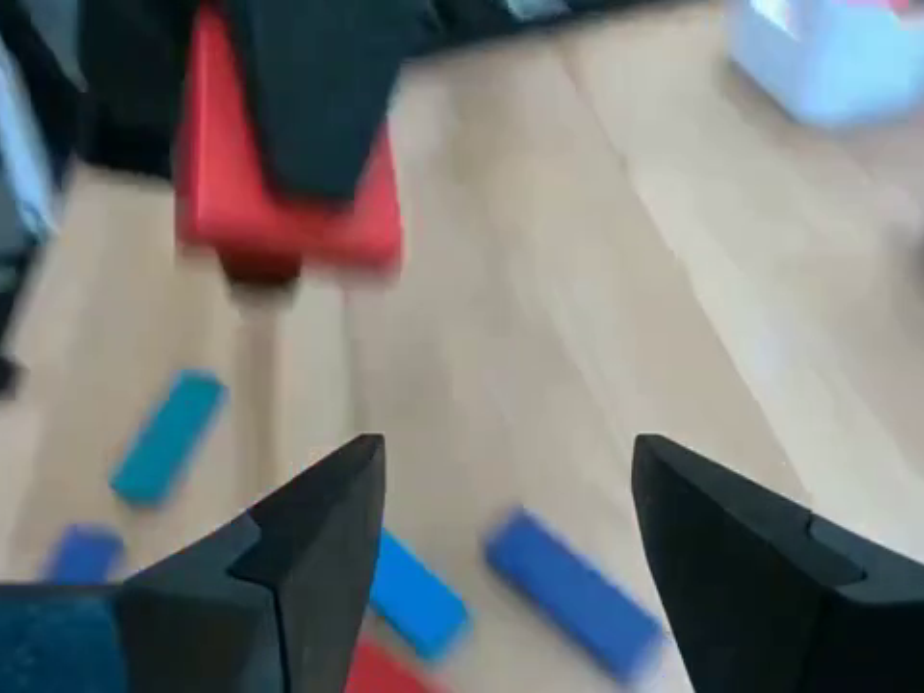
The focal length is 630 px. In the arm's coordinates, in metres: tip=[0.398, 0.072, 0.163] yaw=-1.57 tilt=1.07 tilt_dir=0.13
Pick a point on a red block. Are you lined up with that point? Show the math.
Red block: pixel (239, 220)
Where the gripper would land if lowered vertically: (576, 675)
Error right in the image ≈ -0.025 m
Error up in the image ≈ 0.006 m
Image right, in the arm's axes = (cos(yaw), sin(yaw)) = (cos(-1.57), sin(-1.57)) = (0.001, -1.000)
Image up, in the arm's axes = (-sin(yaw), cos(yaw)) = (1.000, 0.001)
Move = error right × image right + error up × image up = -0.025 × (0.001, -1.000) + 0.006 × (1.000, 0.001) = (0.006, 0.025) m
Target = tip + move = (0.398, 0.072) + (0.006, 0.025) = (0.404, 0.097) m
Distance to move = √(0.006² + 0.025²) = 0.026 m
Lined up (within 0.02 m)? 0.026 ≥ 0.02, so no
